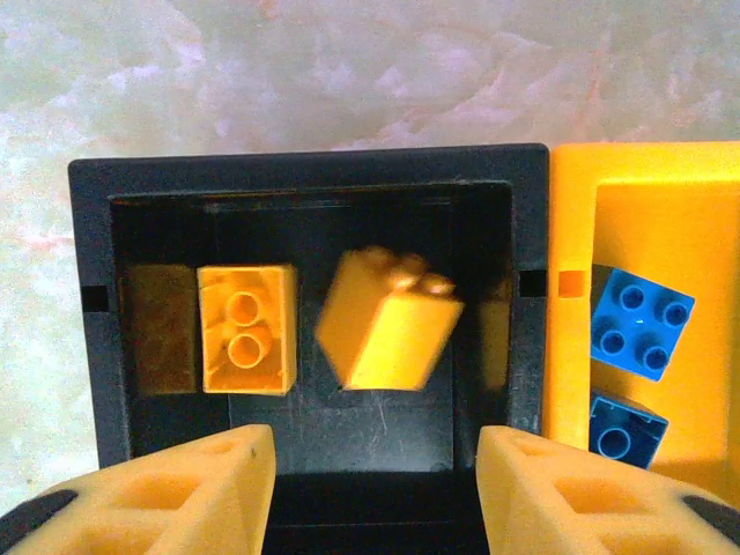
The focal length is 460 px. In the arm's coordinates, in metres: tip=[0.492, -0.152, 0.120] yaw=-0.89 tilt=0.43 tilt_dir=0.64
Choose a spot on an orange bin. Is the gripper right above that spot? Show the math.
Orange bin: pixel (651, 211)
Spot straight below the gripper: (373, 354)
Gap right in the image ~ 0.116 m
Gap up in the image ~ 0.051 m
Image right, in the arm's axes = (cos(yaw), sin(yaw)) = (cos(-0.89), sin(-0.89)) = (0.629, -0.777)
Image up, in the arm's axes = (-sin(yaw), cos(yaw)) = (0.777, 0.629)
Move = gap right * image right + gap up * image up = 0.116 * (0.629, -0.777) + 0.051 * (0.777, 0.629) = (0.113, -0.058) m
Goal = tip + move = (0.492, -0.152) + (0.113, -0.058) = (0.605, -0.210) m
Distance to move = sqrt(0.113**2 + (-0.058)**2) = 0.127 m
Lined up (within 0.02 m)? 0.127 >= 0.02, so no
